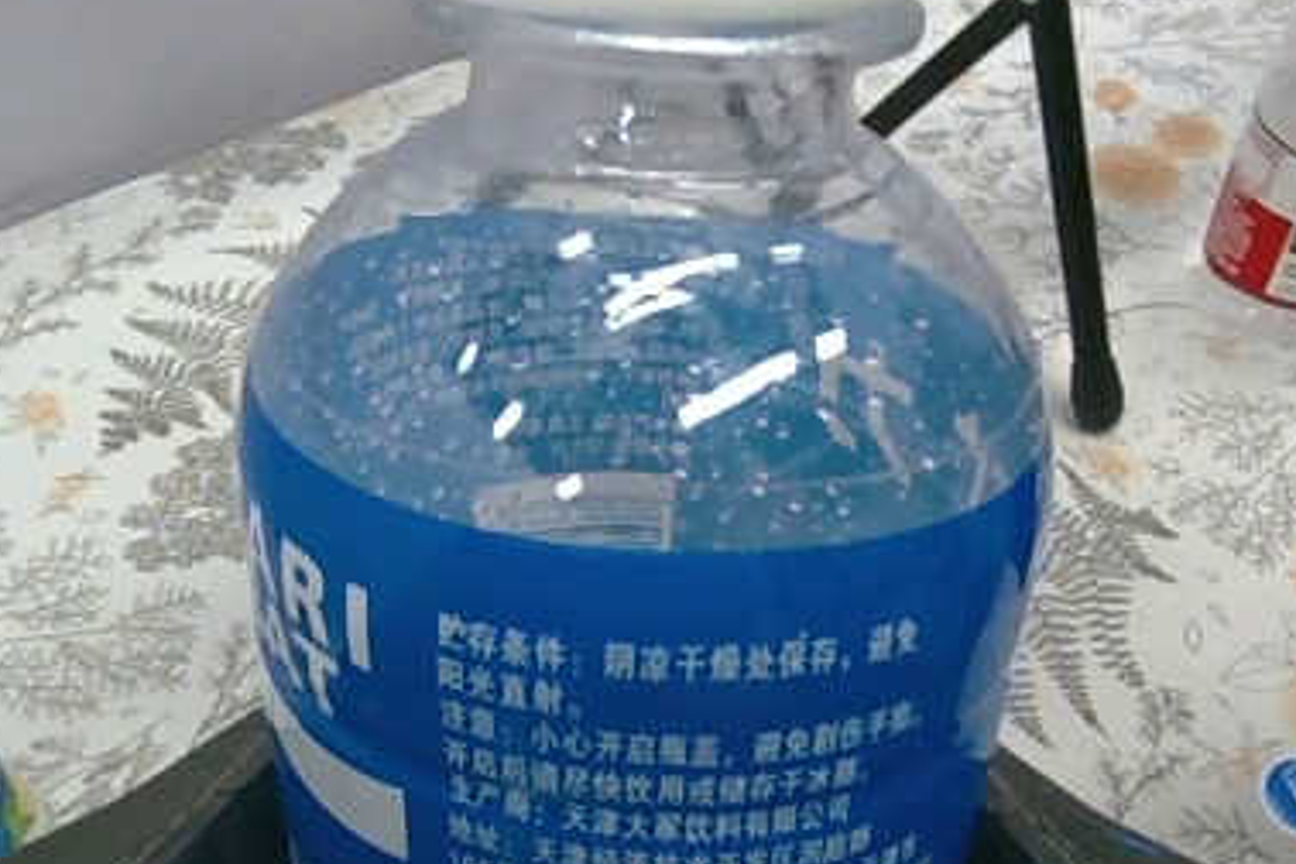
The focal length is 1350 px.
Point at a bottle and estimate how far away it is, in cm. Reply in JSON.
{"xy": [646, 402], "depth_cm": 8.4}
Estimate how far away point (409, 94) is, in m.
0.611
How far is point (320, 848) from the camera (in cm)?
10.6
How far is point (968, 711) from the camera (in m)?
0.099
